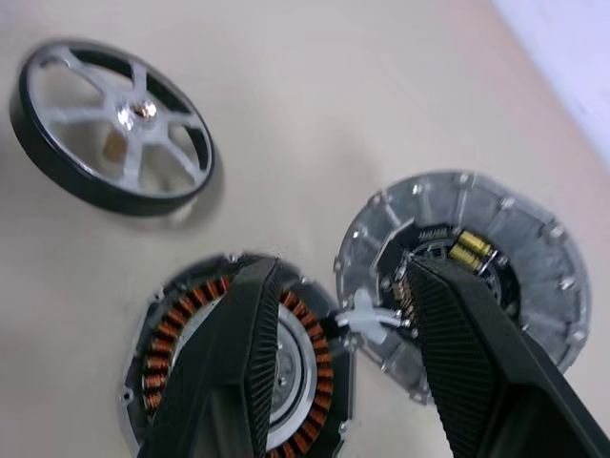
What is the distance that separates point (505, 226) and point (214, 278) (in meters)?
0.114

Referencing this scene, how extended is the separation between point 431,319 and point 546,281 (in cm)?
6.9

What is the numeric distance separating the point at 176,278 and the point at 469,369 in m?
0.111

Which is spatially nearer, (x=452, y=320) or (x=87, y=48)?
(x=452, y=320)

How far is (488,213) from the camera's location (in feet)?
0.458

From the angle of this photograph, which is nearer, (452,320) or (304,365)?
(452,320)

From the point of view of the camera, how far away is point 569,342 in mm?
120

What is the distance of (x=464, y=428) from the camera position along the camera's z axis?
0.067 meters

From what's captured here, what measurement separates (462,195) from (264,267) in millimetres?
90

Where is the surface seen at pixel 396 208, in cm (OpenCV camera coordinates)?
(3.8, -0.8, 15.1)

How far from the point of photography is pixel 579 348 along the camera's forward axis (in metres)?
0.121

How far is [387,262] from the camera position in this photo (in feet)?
0.512

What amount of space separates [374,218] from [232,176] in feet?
0.296

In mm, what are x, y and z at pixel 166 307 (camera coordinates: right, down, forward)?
(-52, 30, 143)

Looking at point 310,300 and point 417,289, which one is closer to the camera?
point 417,289

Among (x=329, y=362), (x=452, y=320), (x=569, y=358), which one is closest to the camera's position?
(x=452, y=320)

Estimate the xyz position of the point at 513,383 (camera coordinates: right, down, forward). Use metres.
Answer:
(0.032, 0.023, 0.056)

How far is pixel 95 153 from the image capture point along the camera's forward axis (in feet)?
0.558

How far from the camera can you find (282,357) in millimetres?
156

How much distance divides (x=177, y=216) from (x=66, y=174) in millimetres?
55

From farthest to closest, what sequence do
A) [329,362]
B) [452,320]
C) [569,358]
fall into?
1. [329,362]
2. [569,358]
3. [452,320]

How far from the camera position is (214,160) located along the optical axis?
20.7cm

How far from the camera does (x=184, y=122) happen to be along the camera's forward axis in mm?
184
